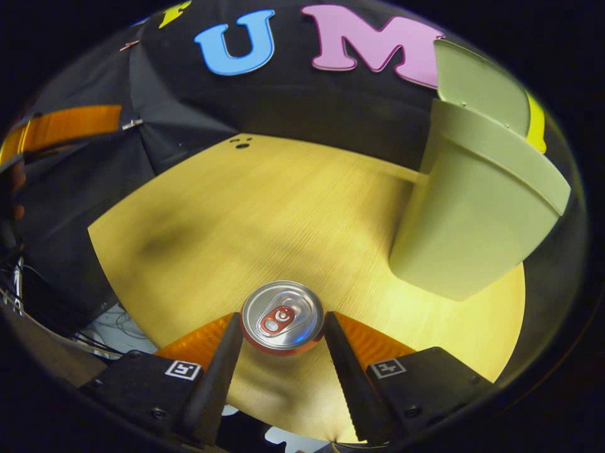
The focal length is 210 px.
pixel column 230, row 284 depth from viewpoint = 263 mm.
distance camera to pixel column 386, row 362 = 70 mm.
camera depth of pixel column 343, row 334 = 111 mm.
